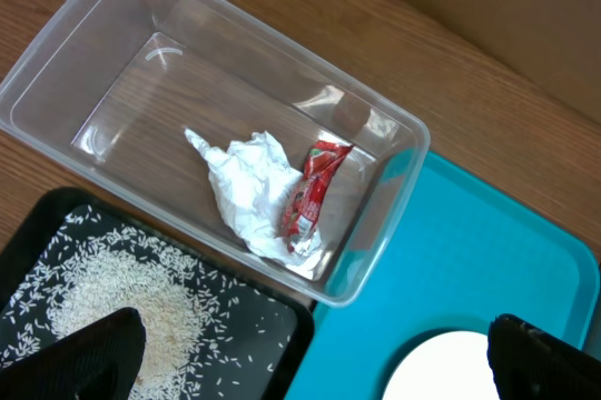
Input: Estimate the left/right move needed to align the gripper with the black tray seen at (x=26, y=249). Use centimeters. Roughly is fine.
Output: Probably 27 centimeters left.
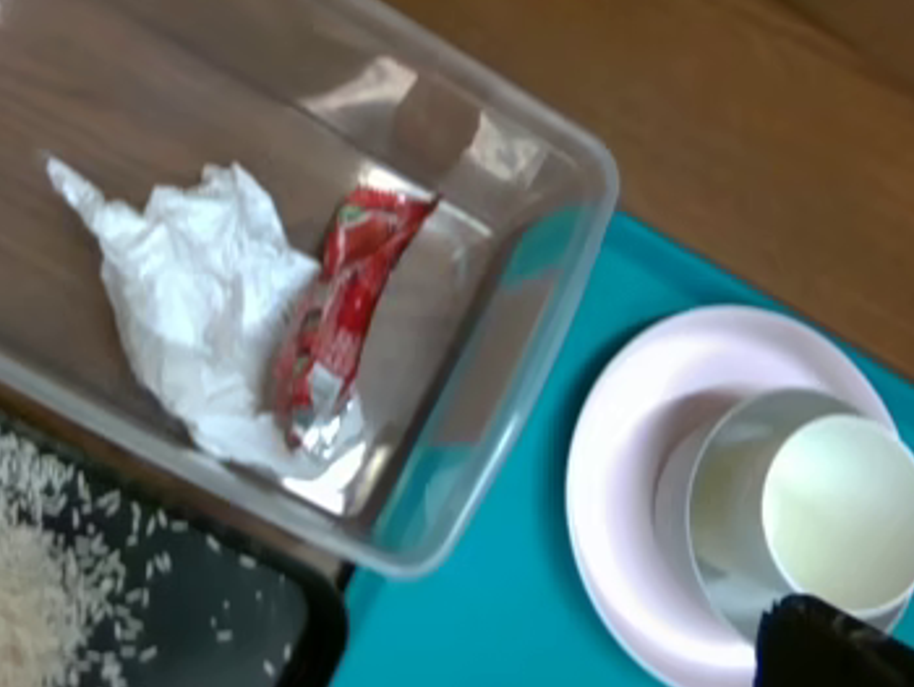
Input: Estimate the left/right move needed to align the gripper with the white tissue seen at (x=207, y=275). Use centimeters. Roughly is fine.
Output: Probably 6 centimeters left.
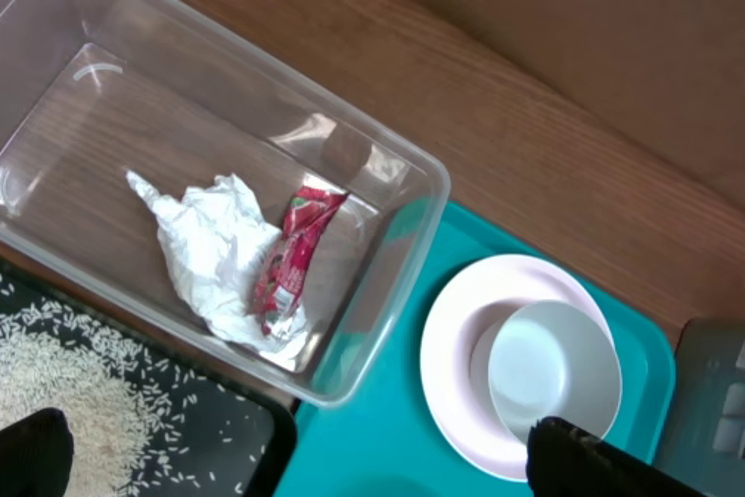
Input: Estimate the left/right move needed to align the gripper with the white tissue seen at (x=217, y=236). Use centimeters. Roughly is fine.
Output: Probably 6 centimeters left.
